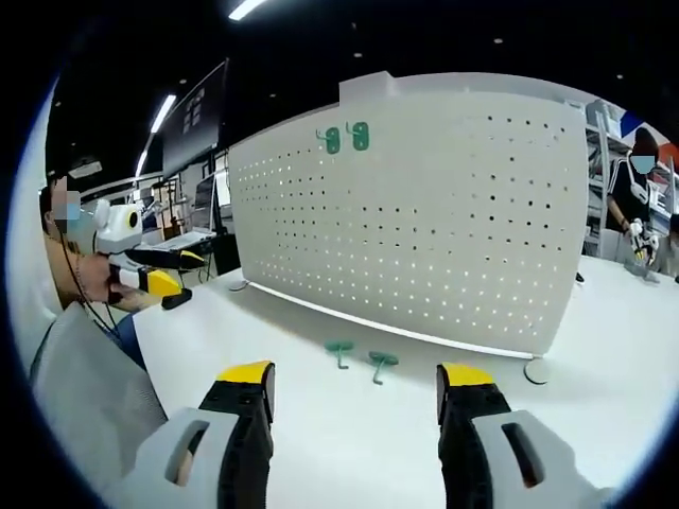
* **distance from camera to the white pegboard mounting plate at column 423, row 223:** 11.4 in
* **which farther point column 491, row 309 vs point column 271, row 263:** point column 271, row 263
* **point column 234, row 224 camera depth:** 21.2 in
* **range to point column 524, row 237:** 8.7 in
